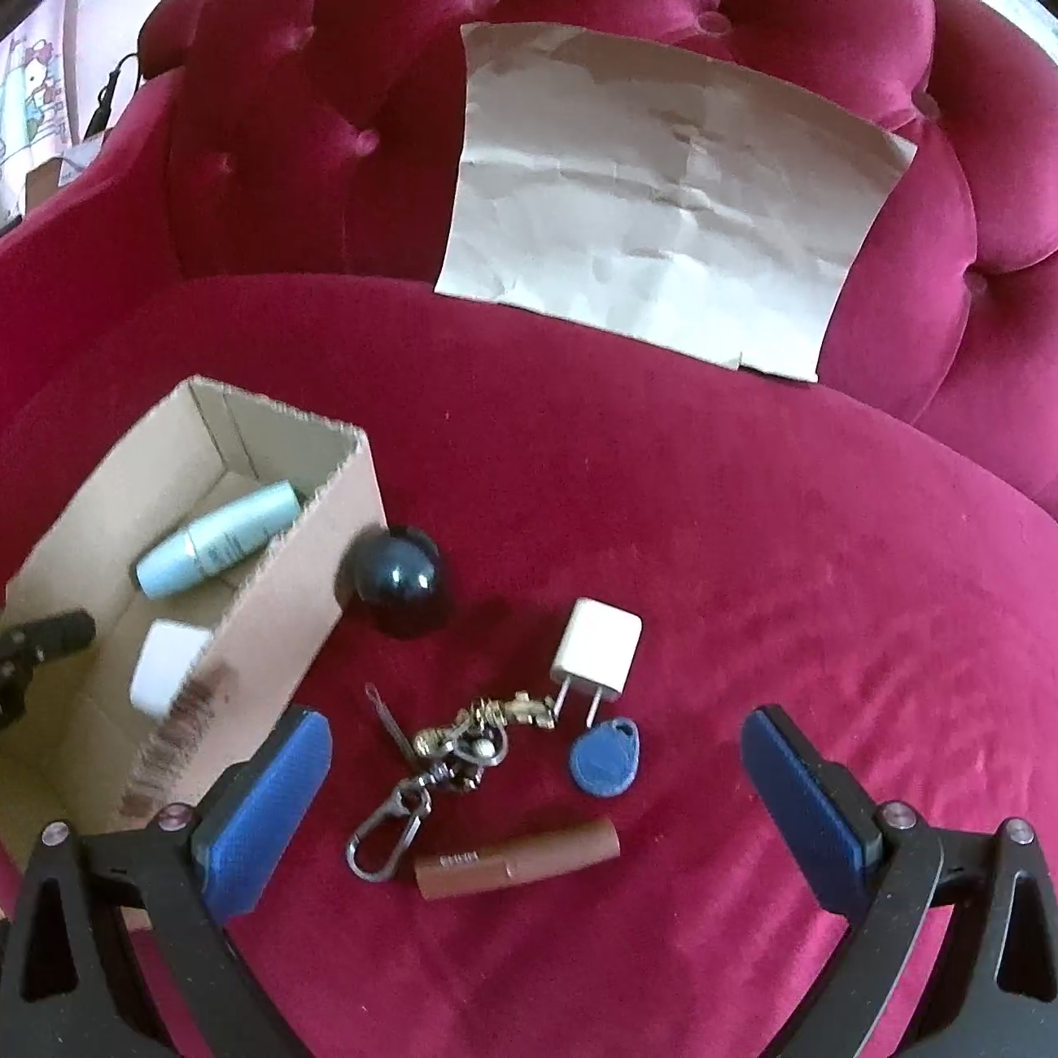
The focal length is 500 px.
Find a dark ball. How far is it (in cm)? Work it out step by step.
Pixel: (401, 582)
Edge pixels: (362, 601), (443, 564)
Span in pixels = sqrt((443 - 362)^2 + (601 - 564)^2) = 89 px
Real span ≈ 3.4 cm
Depth = focal length * real span / span in pixels = 500 * 3.4 / 89 = 19.1 cm
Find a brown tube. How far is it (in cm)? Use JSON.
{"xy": [537, 857], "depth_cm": 15.4}
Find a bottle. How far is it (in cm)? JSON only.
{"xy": [229, 534], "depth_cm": 19.5}
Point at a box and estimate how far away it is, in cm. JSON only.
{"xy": [252, 659], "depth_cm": 14.7}
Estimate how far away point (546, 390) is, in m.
0.293
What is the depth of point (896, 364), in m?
0.308
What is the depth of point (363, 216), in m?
0.348
